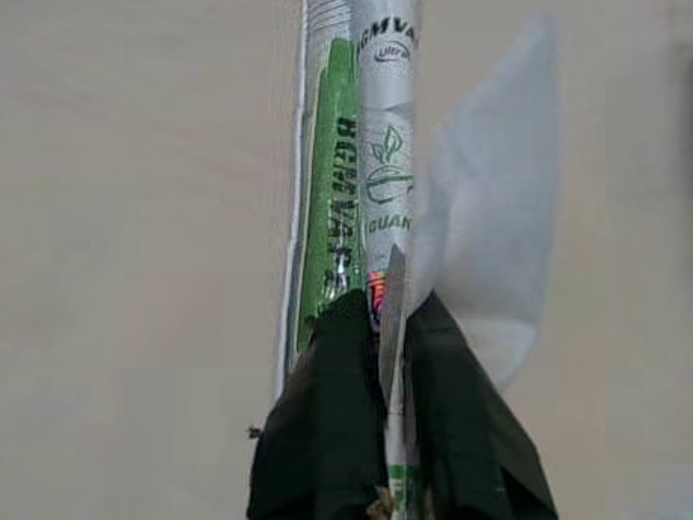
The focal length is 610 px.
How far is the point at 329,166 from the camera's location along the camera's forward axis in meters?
0.12

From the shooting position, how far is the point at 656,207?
0.31 m

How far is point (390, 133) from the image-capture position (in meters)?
0.11

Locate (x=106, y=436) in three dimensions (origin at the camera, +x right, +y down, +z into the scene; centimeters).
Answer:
(-8.9, 6.5, 22.3)

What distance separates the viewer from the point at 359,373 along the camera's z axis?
7.4 centimetres

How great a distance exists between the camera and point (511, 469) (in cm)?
6.8

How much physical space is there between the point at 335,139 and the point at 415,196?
0.85 inches

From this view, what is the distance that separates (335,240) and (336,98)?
31mm

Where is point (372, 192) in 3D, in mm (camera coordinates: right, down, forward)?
(5, -12, 107)

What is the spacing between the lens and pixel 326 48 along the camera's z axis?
0.423 ft

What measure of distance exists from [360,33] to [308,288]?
0.169ft

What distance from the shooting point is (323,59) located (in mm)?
129

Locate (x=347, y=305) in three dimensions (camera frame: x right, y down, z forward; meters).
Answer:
(0.000, 0.007, 0.093)

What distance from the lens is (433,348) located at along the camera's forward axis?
78 millimetres

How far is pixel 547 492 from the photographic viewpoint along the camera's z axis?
0.07m
